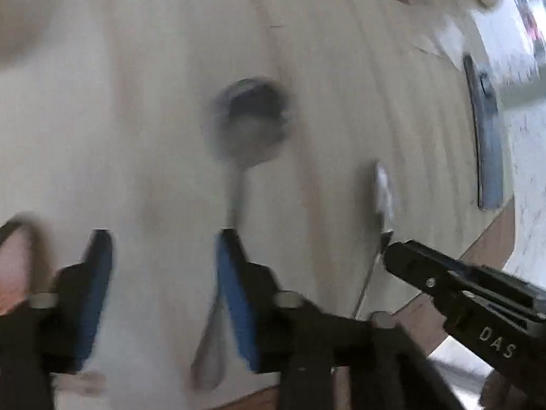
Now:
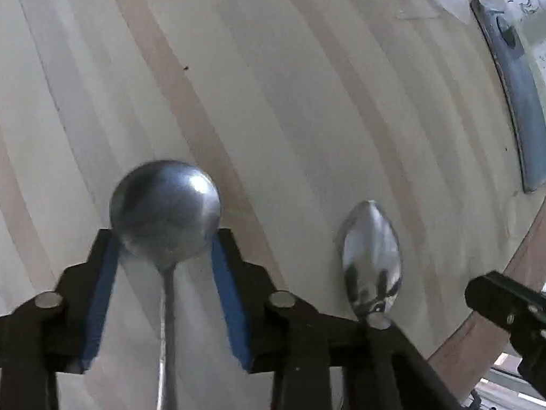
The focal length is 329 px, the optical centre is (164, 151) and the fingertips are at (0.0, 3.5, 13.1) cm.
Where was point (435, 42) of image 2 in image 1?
[433, 73]
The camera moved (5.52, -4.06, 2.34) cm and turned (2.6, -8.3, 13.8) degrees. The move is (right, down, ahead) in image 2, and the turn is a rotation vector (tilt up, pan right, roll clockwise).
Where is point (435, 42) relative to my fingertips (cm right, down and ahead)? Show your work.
Same point in image 1: (433, 73)
Lens distortion: too large to triangulate
Depth by eye ≈ 13.6 cm
Right of the camera ≈ 16.0 cm
Down from the camera ≈ -6.5 cm
Offset = (right, down, depth) − fingertips = (16.0, -6.5, 13.6) − (0.0, 3.5, 13.1) = (16.0, -10.0, 0.5) cm
Between the fingers? no
